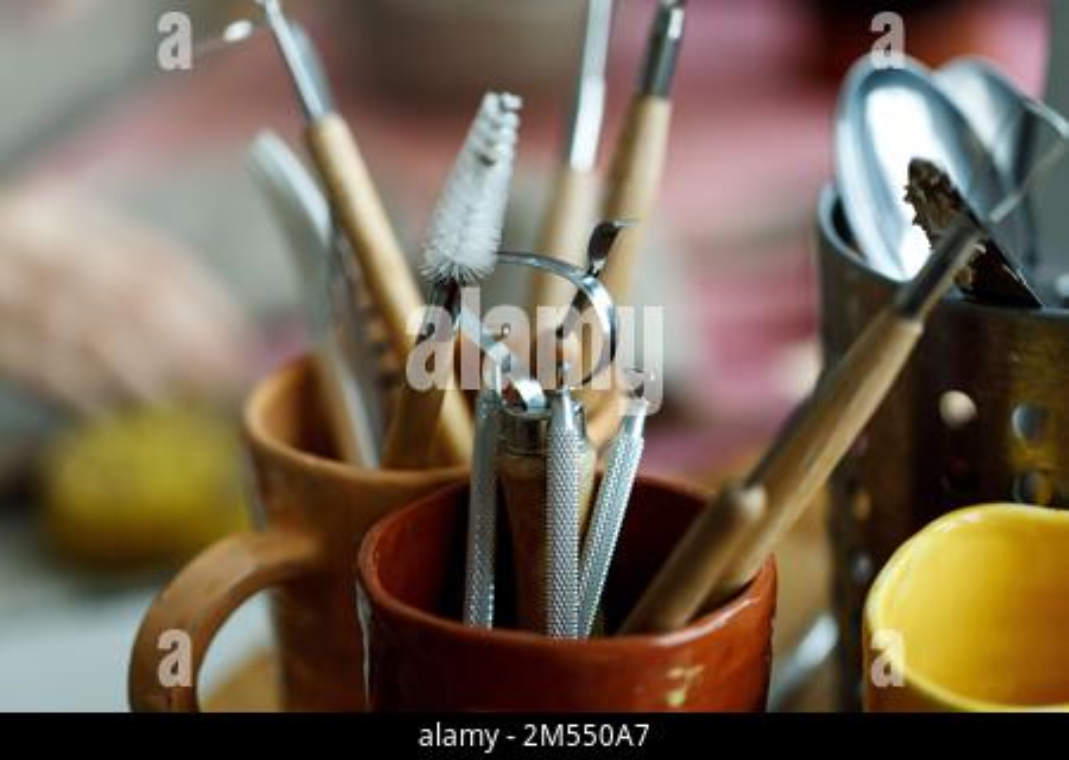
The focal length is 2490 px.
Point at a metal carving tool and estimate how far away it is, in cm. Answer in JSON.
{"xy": [324, 302], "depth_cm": 64.9}
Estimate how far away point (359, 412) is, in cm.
64.8
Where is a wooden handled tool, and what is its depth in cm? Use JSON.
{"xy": [801, 447], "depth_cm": 49.2}
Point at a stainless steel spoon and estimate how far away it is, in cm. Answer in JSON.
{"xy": [889, 150], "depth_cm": 62.4}
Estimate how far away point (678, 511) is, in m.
0.560
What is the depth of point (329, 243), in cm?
64.3
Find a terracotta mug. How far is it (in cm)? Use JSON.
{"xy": [545, 663], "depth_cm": 50.5}
